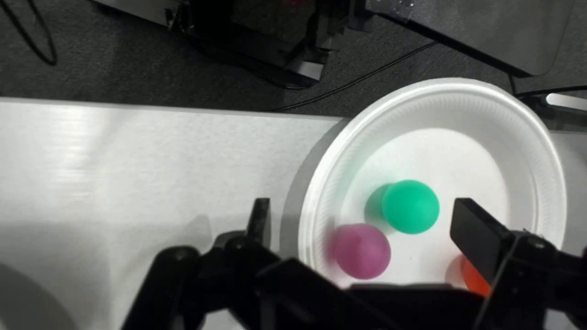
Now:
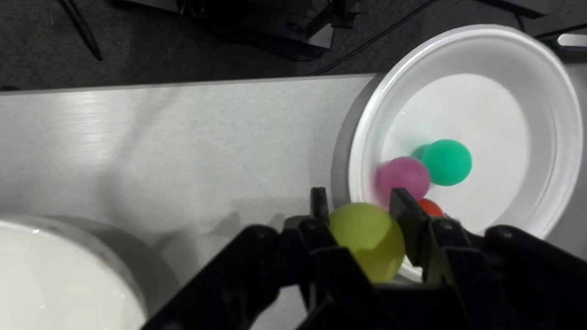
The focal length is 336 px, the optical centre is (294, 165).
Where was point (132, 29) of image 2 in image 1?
[119, 37]
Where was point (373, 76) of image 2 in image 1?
[338, 120]
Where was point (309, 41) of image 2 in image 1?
[298, 70]
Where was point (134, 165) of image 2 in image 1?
[37, 195]
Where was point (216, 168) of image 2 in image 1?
[140, 207]
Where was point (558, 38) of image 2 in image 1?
[547, 97]
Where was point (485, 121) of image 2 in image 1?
[460, 182]
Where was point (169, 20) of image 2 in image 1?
[159, 33]
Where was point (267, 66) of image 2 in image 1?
[254, 90]
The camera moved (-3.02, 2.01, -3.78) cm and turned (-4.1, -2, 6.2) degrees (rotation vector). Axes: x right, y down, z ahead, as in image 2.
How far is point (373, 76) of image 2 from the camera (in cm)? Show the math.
Same point in image 1: (338, 120)
Lens distortion: small
Without the rotation = (338, 120) rotated by (4.1, 2, -6.2) degrees = (344, 90)
Shift in x = 344 - 373 = -29 px
Pixels from centre = 344 - 294 = 50 px
Depth = (focal length * move right - pixels from centre * move ahead) / shift = (336 * (-3.02) - 50 * (-3.78)) / (-29) = (-1014.72 - (-189)) / (-29) = -825.72 / (-29) = 28.5 cm
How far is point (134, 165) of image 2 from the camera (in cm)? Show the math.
Same point in image 1: (37, 195)
Lens distortion: small
Without the rotation = (37, 195) rotated by (4.1, 2, -6.2) degrees = (60, 197)
Shift in x = 60 - 134 = -74 px
Pixels from centre = 60 - 294 = -234 px
Depth = (focal length * move right - pixels from centre * move ahead) / shift = (336 * (-3.02) - (-234) * (-3.78)) / (-74) = (-1014.72 - 884.52) / (-74) = -1899.24 / (-74) = 25.7 cm
